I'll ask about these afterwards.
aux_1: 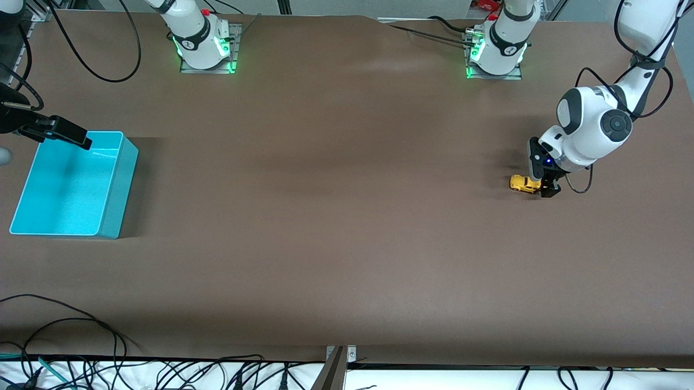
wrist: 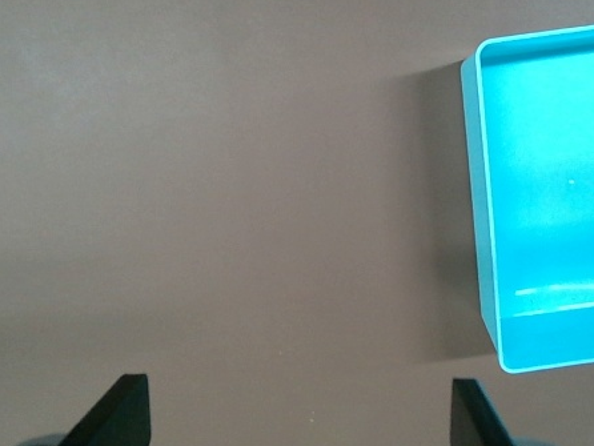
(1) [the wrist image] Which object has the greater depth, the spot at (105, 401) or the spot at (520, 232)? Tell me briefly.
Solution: The spot at (520, 232).
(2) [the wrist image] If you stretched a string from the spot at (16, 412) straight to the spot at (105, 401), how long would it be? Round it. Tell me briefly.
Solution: roughly 64cm
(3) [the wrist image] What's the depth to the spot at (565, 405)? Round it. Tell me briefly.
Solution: 61cm.
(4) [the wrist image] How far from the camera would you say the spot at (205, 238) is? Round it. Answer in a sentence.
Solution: I'd say 60cm.
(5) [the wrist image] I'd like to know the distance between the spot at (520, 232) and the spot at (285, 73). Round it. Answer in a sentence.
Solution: They're about 32cm apart.
